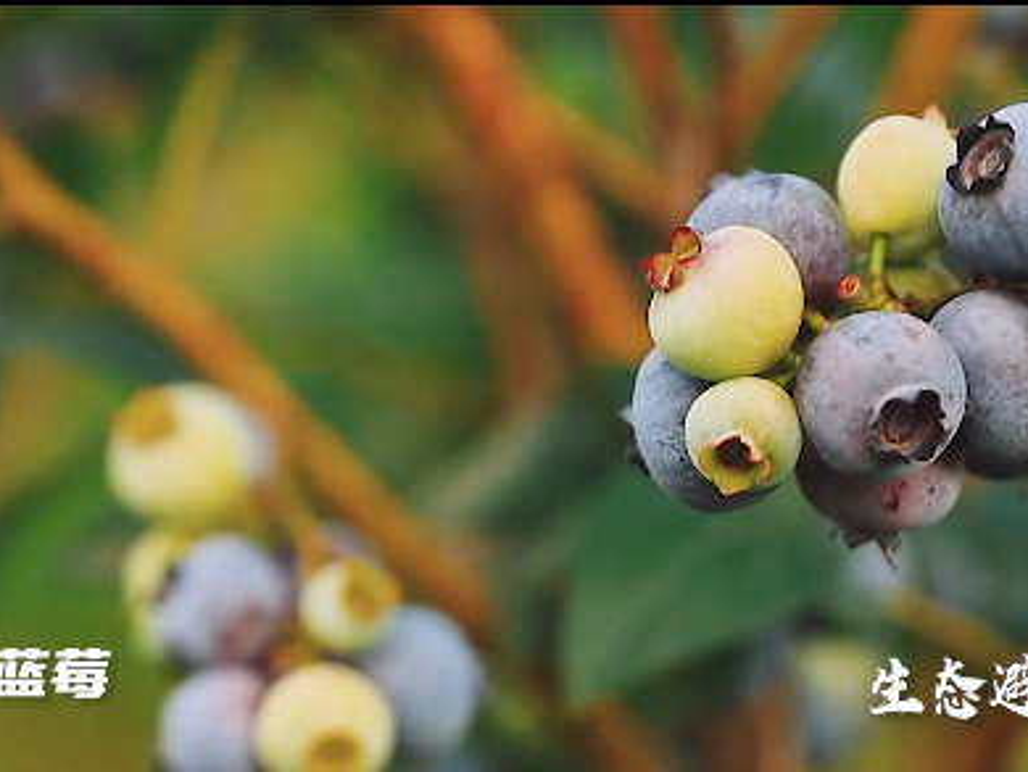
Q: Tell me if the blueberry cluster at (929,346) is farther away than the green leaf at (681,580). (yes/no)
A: No.
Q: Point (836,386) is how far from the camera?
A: 183 mm.
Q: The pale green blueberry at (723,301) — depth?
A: 182 mm.
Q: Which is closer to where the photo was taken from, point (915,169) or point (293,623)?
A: Point (915,169).
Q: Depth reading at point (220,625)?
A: 262 mm.
